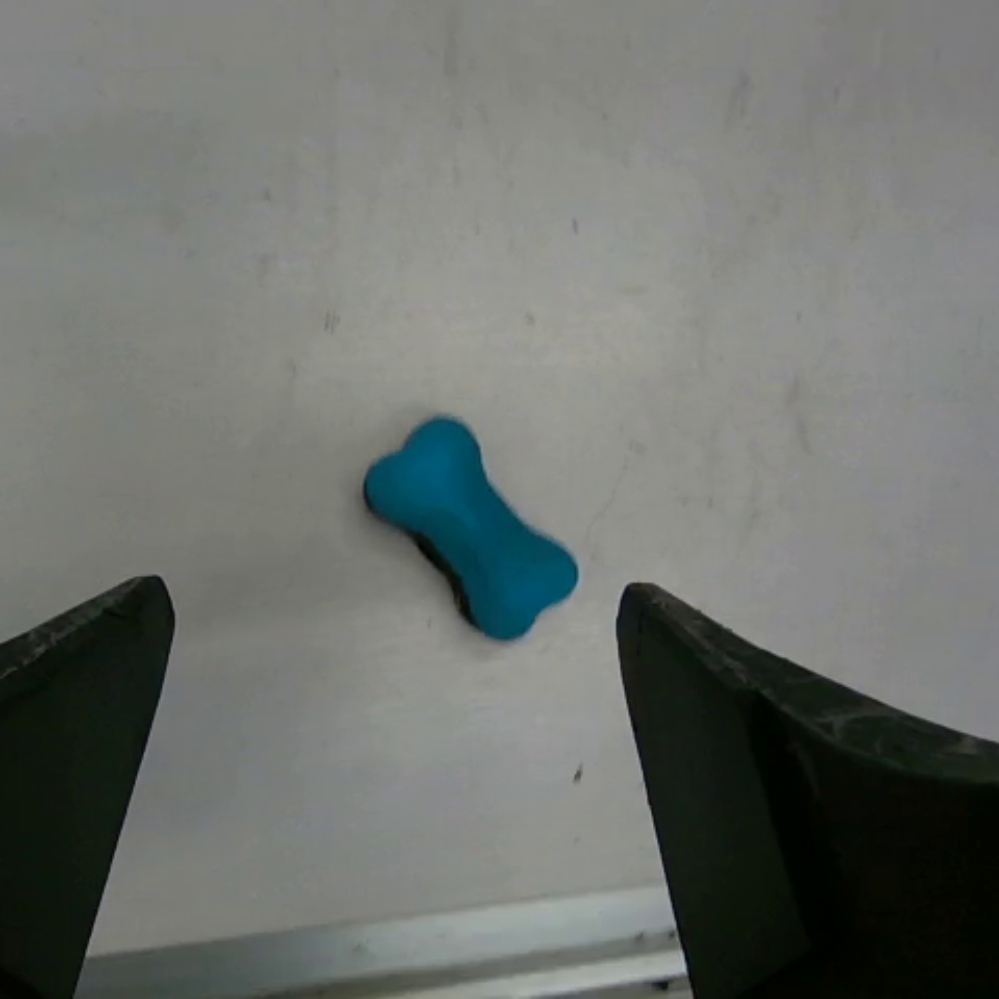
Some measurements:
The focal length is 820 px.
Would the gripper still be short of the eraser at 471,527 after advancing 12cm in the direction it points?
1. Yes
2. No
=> 2. No
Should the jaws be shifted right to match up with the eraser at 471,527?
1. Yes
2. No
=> 1. Yes
